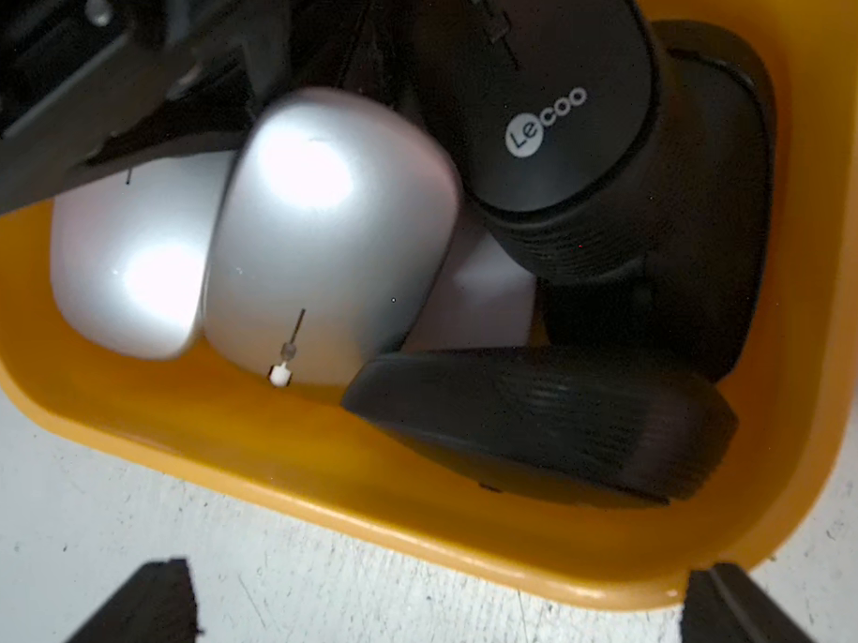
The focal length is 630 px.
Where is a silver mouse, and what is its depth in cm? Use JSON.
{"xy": [340, 206], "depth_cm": 15.9}
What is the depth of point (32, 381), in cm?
19.4
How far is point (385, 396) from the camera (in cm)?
15.8
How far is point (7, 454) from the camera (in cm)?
28.3
